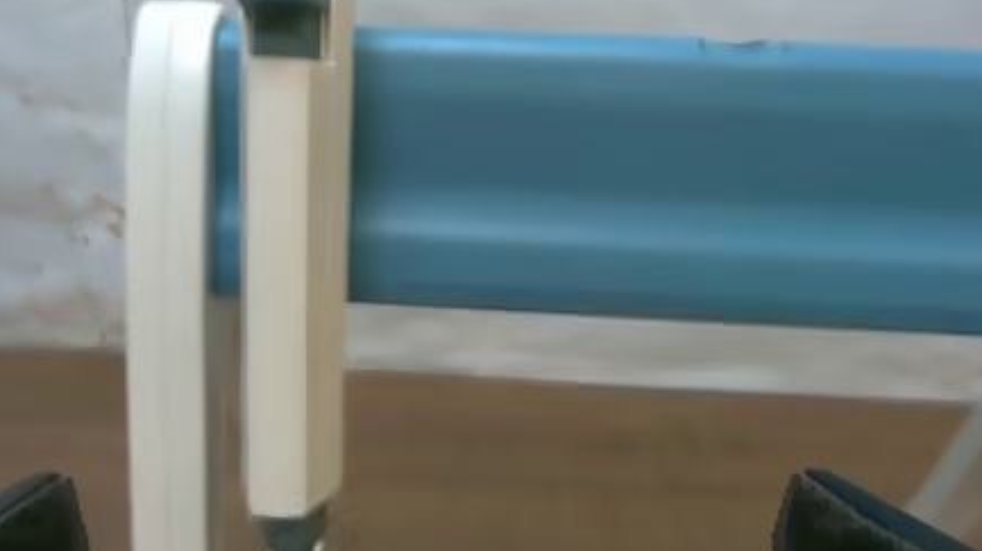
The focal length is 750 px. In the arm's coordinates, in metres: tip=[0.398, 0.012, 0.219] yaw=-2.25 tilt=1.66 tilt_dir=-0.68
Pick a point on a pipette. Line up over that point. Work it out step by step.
Pipette: at (293, 248)
Going straight down, the gripper lands: below the picture
Gap right in the picture: about -0.033 m
Gap up in the picture: about 0.079 m
Picture right, in the arm's axes = (cos(yaw), sin(yaw)) = (cos(-2.25), sin(-2.25)) = (-0.628, -0.778)
Picture up, in the arm's axes = (-sin(yaw), cos(yaw)) = (0.778, -0.628)
Move = gap right * picture right + gap up * picture up = -0.033 * (-0.628, -0.778) + 0.079 * (0.778, -0.628) = (0.082, -0.024) m
New position = tip + move = (0.398, 0.012) + (0.082, -0.024) = (0.480, -0.012) m
Distance to move = sqrt(0.082^2 + (-0.024)^2) = 0.085 m
Lined up before the move (within 0.02 m)? 0.085 >= 0.02, so no
